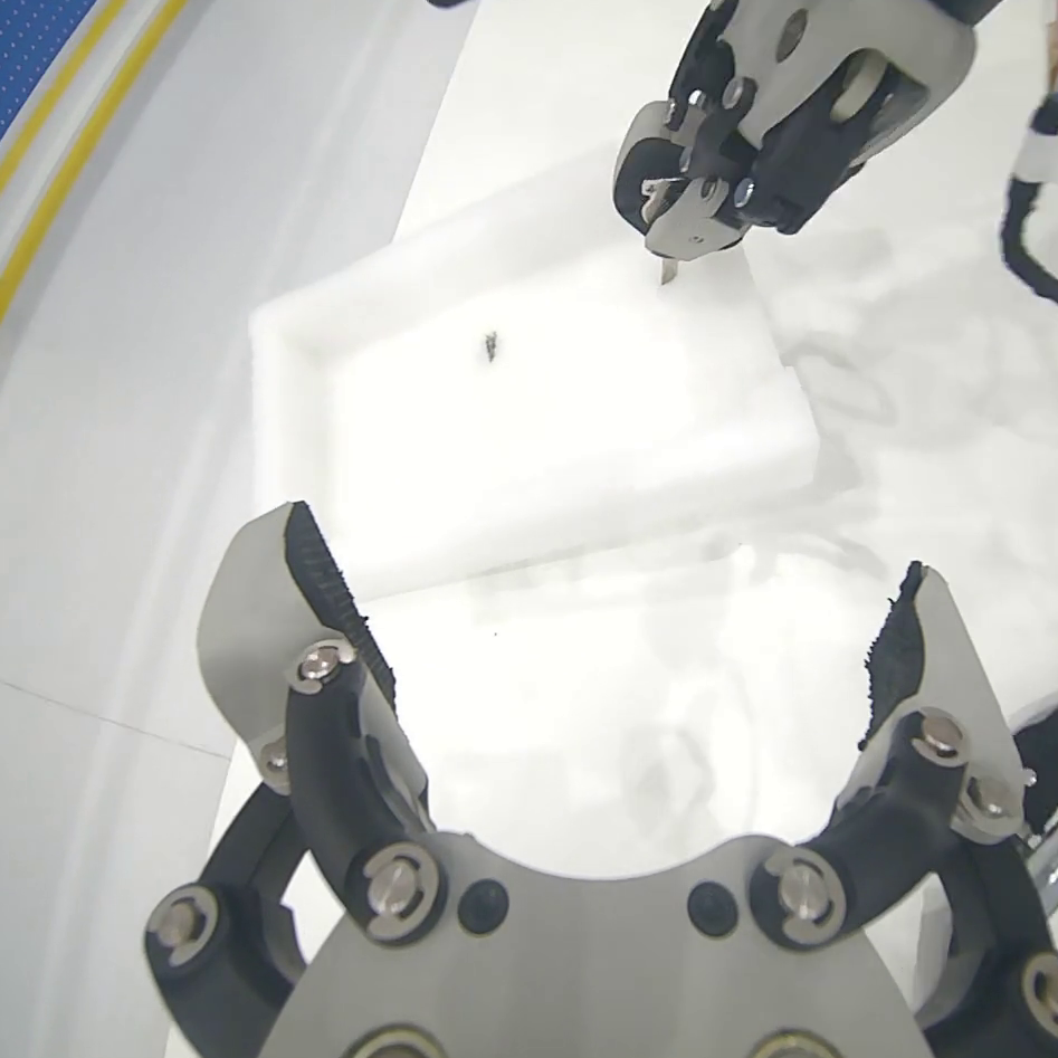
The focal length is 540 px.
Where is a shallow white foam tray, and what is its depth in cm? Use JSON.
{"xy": [631, 408], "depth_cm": 27.1}
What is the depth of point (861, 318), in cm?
28.8
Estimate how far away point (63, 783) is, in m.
0.94
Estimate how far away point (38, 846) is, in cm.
91.2
